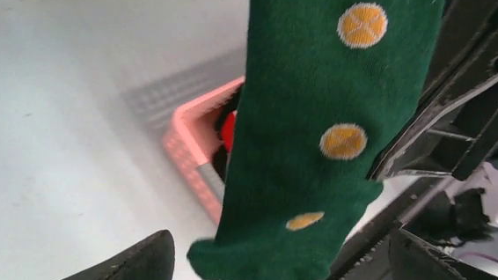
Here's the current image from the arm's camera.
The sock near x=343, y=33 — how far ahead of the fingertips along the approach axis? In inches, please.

1.8 inches

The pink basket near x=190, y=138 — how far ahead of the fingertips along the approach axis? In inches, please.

8.7 inches

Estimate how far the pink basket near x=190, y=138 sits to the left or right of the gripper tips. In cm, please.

left 9.8 centimeters

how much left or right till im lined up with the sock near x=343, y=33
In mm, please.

right 22 millimeters

